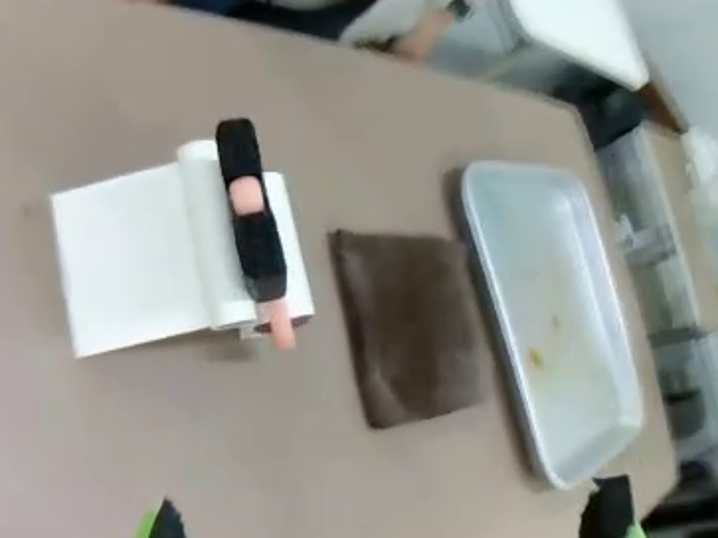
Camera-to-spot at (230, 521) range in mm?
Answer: Maybe 445 millimeters.
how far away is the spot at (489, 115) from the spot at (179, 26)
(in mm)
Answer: They're about 447 millimeters apart.
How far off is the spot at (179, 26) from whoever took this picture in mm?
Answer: Depth: 537 millimeters.
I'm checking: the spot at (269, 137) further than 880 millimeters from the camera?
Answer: no
